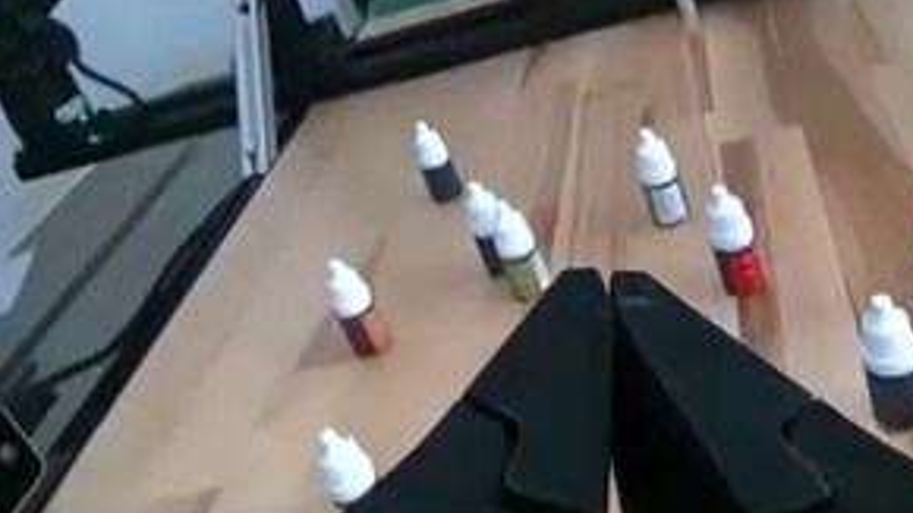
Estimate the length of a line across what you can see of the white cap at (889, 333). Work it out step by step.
Actual size ≈ 2.7 cm
Edge pixels: (884, 293), (895, 377)
Apparent size = √((895 − 884)² + (377 − 293)²) = 85 px
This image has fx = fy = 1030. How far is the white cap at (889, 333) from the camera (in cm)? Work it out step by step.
Depth = focal length × actual size ÷ apparent size = 1030 × 2.7 ÷ 85 = 32.7 cm
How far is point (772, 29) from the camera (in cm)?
66.5
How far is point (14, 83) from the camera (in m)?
0.827
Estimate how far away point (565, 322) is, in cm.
9.0
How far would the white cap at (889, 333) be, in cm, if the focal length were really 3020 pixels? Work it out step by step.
Depth = focal length × actual size ÷ apparent size = 3020 × 2.7 ÷ 85 = 95.9 cm
